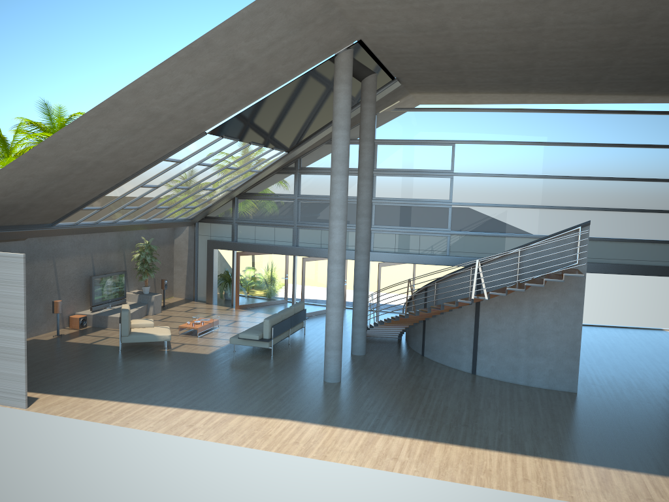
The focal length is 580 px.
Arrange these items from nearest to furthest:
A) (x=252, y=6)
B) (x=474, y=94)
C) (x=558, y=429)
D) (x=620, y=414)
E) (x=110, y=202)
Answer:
1. (x=252, y=6)
2. (x=558, y=429)
3. (x=620, y=414)
4. (x=110, y=202)
5. (x=474, y=94)

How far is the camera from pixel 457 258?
17.5 metres

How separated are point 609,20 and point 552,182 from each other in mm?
7658

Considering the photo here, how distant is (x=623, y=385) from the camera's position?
1288 cm

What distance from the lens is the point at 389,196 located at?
59.3ft

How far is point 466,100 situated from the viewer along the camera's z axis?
18.3 meters

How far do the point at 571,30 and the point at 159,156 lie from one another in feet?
28.7

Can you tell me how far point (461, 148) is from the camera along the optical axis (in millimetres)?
17462

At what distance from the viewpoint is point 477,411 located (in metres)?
10.9

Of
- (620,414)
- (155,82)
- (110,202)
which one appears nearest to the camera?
(155,82)

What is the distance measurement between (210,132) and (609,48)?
333 inches

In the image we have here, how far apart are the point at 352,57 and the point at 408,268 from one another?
29.3ft

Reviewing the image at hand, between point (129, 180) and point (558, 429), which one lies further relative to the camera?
point (129, 180)

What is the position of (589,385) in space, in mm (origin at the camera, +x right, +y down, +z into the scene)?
(5610, 2967, 12741)

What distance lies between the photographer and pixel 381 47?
1226 centimetres

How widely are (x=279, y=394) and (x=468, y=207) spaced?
29.5 feet

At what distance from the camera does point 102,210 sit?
1467 centimetres

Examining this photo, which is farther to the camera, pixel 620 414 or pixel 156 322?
pixel 156 322

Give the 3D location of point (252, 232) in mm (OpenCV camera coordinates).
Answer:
(-2808, -638, 19839)

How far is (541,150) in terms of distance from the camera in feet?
56.2

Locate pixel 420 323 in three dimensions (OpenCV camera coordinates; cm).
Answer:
(220, 187, 1485)

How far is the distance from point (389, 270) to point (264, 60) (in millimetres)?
9256

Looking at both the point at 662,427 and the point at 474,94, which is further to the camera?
the point at 474,94
